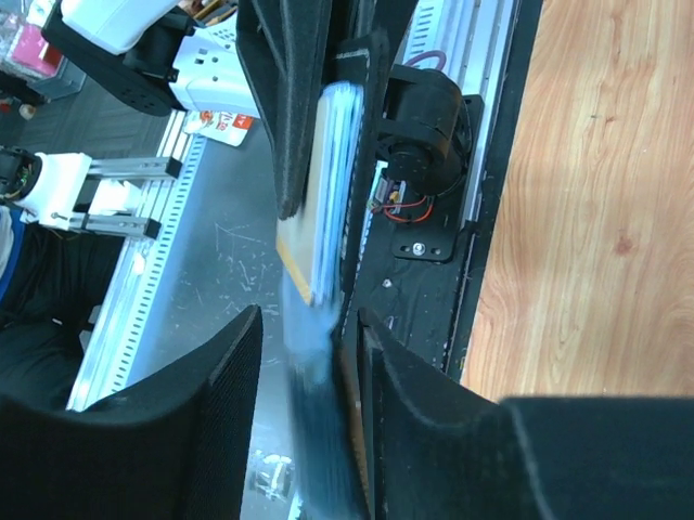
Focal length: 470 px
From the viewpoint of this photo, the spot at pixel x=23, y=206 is 33.4 inches away.
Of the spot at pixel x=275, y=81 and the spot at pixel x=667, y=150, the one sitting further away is the spot at pixel x=667, y=150.
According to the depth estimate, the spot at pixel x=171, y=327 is 26.2 inches from the camera.
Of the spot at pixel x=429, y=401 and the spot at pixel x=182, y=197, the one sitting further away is the spot at pixel x=182, y=197.
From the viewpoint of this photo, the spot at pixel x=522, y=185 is 18.9 inches away.
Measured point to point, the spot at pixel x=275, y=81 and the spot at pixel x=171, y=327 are 22.9 inches apart.
